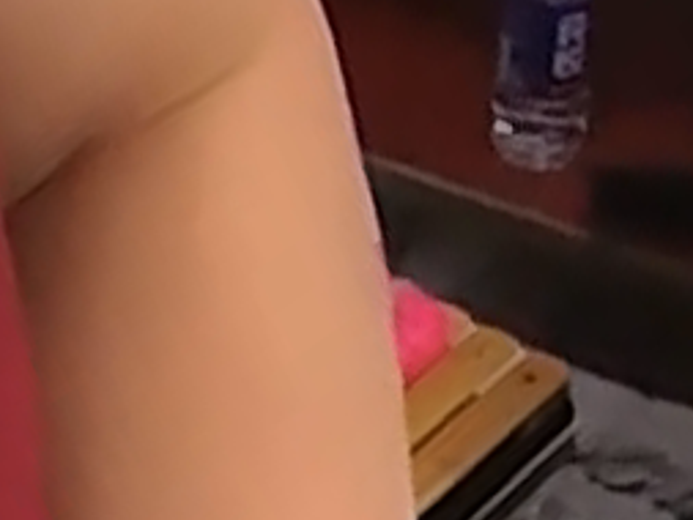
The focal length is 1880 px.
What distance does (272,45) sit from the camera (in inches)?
13.70

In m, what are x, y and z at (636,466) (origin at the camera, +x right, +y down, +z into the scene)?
(0.205, 0.146, 1.318)

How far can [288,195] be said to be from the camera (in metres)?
0.342

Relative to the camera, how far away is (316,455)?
12.77 inches

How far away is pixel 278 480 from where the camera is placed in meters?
0.320

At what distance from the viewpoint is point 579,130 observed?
1.233m

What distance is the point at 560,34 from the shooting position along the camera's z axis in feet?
3.843

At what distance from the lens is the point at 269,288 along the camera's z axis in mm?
333

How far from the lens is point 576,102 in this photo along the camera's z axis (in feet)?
3.987

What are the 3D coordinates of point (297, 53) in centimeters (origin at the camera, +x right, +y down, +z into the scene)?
(-0.9, -3.9, 35.4)

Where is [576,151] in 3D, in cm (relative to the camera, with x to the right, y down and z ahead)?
(15.4, -7.2, 124.7)

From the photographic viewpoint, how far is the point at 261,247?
33.5 cm

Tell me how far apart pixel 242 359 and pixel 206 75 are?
0.172ft

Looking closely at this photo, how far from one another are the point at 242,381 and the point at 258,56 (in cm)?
6.2
